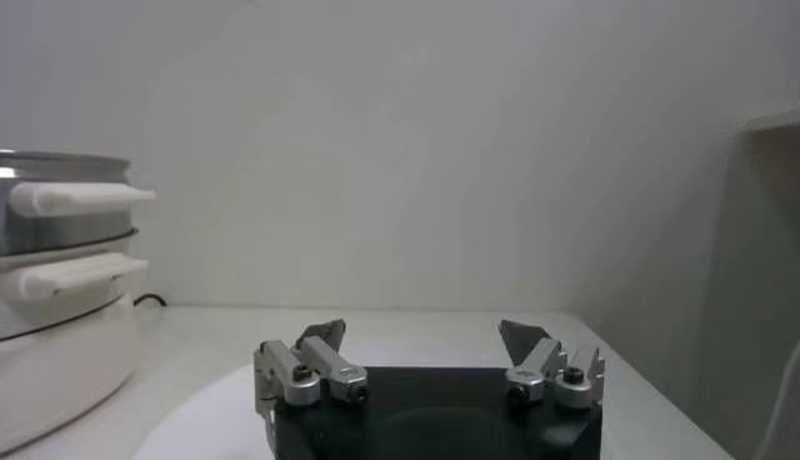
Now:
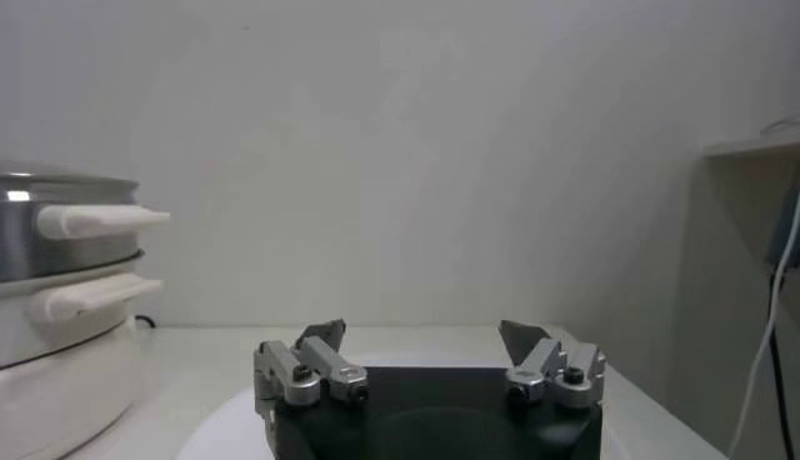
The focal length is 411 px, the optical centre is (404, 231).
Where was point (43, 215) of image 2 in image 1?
[16, 192]
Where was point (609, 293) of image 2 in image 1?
[629, 280]
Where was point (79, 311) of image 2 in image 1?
[56, 290]
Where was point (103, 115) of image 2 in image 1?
[110, 94]
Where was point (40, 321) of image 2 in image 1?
[16, 300]
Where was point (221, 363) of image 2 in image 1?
[221, 343]
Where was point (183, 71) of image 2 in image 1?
[186, 48]
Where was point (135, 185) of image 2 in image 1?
[126, 163]
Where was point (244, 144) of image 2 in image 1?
[248, 122]
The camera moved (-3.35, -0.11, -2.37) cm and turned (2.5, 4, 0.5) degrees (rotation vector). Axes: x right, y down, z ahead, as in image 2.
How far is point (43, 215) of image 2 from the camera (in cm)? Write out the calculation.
In image 1: (16, 192)
Lens distortion: small
Corrected for the turn = (16, 192) rotated by (-2.5, -4, -0.5) degrees = (-41, 212)
Shift in x = -41 - 43 = -84 px
Pixels from centre = -41 - 404 = -445 px
Depth = (focal length * move right - pixels from centre * move ahead) / shift = (411 * (-3.35) - (-445) * (-2.37)) / (-84) = (-1376.85 - 1054.65) / (-84) = -2431.5 / (-84) = 28.9 cm
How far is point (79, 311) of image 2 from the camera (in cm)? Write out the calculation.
In image 1: (56, 290)
Lens distortion: small
Corrected for the turn = (56, 290) rotated by (-2.5, -4, -0.5) degrees = (1, 316)
Shift in x = 1 - 79 = -78 px
Pixels from centre = 1 - 404 = -403 px
Depth = (focal length * move right - pixels from centre * move ahead) / shift = (411 * (-3.35) - (-403) * (-2.37)) / (-78) = (-1376.85 - 955.11) / (-78) = -2331.96 / (-78) = 29.9 cm
